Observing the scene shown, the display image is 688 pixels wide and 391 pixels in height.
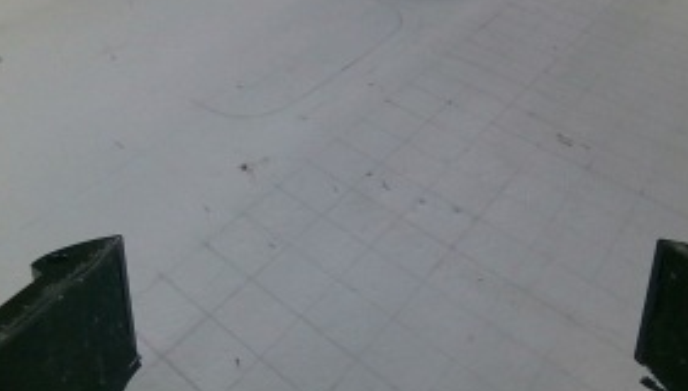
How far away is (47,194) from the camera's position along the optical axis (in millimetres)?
207

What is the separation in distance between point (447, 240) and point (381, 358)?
0.186 ft

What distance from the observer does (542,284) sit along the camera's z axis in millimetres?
190

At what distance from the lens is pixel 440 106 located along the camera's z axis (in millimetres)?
262

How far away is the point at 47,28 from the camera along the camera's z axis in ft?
0.961

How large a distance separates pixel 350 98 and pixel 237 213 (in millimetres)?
89

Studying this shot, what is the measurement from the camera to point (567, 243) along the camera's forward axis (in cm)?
20.5

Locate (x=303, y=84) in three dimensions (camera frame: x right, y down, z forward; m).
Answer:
(-0.020, -0.055, 0.268)

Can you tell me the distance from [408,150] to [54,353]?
0.615 feet

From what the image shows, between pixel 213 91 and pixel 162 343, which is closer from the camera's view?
pixel 162 343

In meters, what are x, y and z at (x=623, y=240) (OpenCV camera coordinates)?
(0.109, 0.018, 0.208)

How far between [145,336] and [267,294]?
42 millimetres

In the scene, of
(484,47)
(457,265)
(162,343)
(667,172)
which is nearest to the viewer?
(162,343)

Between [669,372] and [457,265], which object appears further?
[457,265]

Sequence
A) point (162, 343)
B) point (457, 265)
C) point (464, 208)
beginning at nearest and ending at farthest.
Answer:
point (162, 343), point (457, 265), point (464, 208)

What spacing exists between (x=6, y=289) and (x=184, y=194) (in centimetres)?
7.0

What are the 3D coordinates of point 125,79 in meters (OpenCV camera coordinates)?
(-0.108, -0.057, 0.263)

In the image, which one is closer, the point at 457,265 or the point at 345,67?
the point at 457,265

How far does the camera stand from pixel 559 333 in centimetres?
17.7

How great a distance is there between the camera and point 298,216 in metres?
0.206

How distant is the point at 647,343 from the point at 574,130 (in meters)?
0.180

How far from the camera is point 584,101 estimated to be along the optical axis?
0.272 m

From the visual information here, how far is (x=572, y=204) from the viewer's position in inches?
8.68
